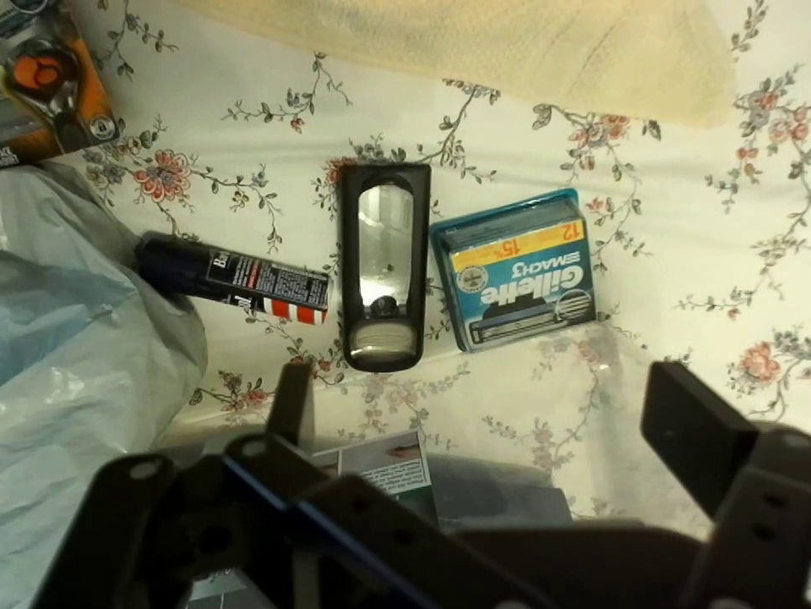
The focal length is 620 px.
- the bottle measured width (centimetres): 3.6
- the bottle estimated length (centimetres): 13.0
